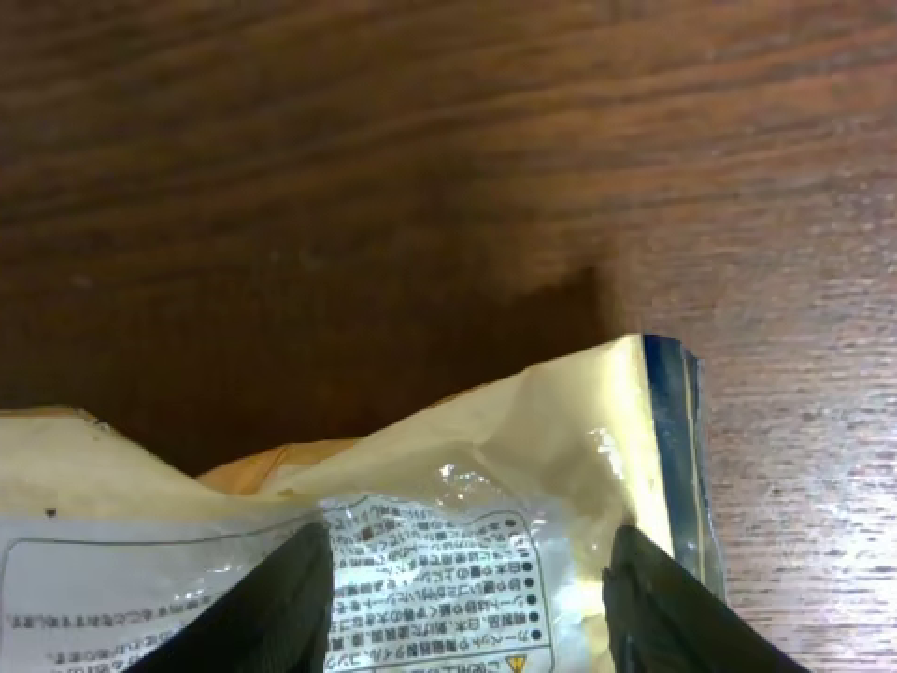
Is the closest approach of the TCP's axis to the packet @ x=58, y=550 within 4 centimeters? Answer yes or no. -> no
